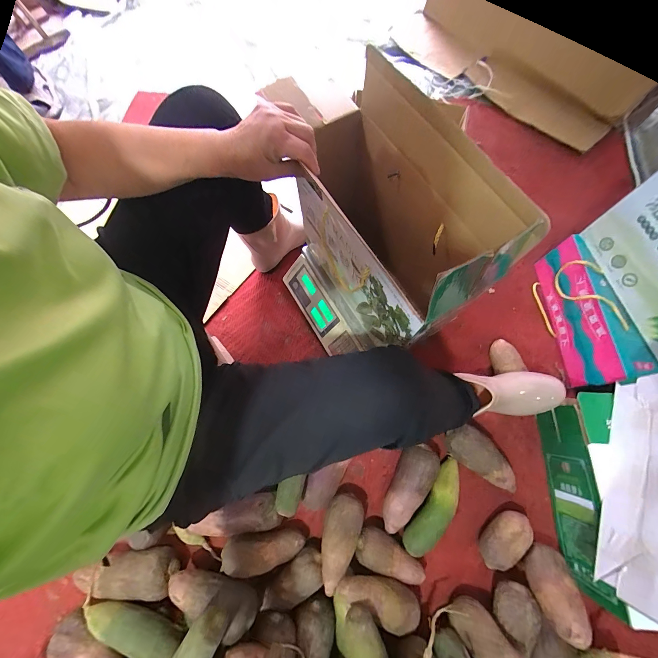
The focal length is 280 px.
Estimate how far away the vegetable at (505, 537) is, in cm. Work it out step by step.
Edge pixels: (505, 510), (505, 571)
True size ≈ 12.1 cm
Size in pixels = 571 − 510 = 61 px
Depth = focal length × true size ÷ size in pixels = 280 × 12.1 ÷ 61 = 55.5 cm
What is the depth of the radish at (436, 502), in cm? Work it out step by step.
Edge pixels: (457, 462), (407, 552)
True size ≈ 21.1 cm
Size in pixels = √((457 − 407)² + (552 − 462)²) = 103 px
Depth = focal length × true size ÷ size in pixels = 280 × 21.1 ÷ 103 = 57.4 cm
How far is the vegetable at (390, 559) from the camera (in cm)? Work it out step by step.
Edge pixels: (359, 538), (423, 581)
True size ≈ 15.4 cm
Size in pixels = √((423 − 359)² + (581 − 538)²) = 77 px
Depth = focal length × true size ÷ size in pixels = 280 × 15.4 ÷ 77 = 56.0 cm
